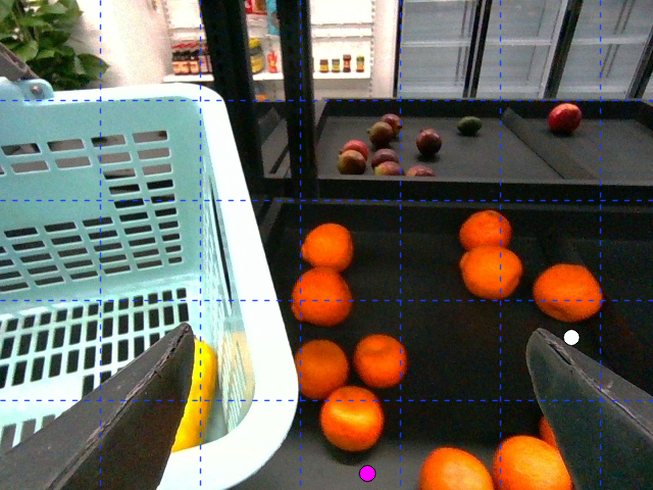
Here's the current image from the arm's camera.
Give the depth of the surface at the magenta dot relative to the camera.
It's about 46.2 centimetres away.
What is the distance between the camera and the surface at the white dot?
64.3 centimetres or so.
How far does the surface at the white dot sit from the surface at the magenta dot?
Best guess: 40.6 centimetres.
